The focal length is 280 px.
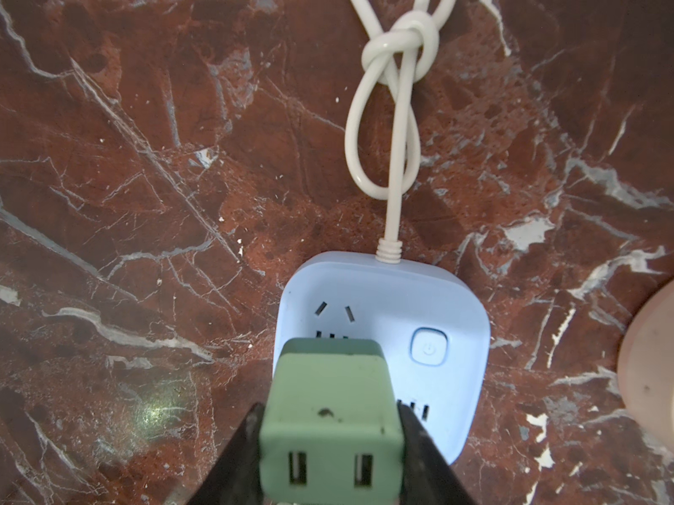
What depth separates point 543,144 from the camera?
0.452 feet

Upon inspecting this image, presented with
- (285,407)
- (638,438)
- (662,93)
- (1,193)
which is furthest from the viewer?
(1,193)

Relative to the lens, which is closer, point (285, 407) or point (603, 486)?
point (285, 407)

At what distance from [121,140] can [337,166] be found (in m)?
0.127

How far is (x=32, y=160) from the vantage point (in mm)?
171

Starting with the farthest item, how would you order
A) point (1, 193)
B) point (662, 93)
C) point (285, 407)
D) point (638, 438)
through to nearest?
point (1, 193) > point (638, 438) > point (662, 93) > point (285, 407)

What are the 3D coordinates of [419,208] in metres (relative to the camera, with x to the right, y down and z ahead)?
(0.042, -0.021, 0.149)

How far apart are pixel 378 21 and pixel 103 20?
14.7 cm

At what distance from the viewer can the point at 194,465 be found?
19.9 cm

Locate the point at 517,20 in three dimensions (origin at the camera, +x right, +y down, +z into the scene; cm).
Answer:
(8.0, -9.7, 13.0)

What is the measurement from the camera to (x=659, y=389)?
0.424ft

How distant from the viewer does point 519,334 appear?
15.5 centimetres

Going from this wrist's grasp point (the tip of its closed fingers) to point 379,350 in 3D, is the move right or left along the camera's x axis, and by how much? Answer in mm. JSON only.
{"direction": "right", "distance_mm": 20}

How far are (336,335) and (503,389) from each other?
0.103m

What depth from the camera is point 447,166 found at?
14.4cm

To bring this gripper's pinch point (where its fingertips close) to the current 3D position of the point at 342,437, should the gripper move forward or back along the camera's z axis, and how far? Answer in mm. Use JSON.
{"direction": "back", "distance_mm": 17}

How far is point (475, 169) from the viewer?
0.143m

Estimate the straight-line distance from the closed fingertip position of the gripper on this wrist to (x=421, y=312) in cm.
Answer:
6.0

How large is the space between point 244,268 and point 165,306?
0.061 metres

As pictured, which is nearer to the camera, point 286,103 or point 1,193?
point 286,103

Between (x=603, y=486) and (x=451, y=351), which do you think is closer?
(x=451, y=351)

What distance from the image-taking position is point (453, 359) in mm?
130

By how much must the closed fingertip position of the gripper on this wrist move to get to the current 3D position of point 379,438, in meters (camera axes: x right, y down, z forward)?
(0.016, -0.005, -0.018)

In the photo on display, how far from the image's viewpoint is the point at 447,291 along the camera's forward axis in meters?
0.126

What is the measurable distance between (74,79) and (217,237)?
0.117 m

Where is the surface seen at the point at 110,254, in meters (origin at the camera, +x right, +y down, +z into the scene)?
(-0.144, 0.001, 0.176)
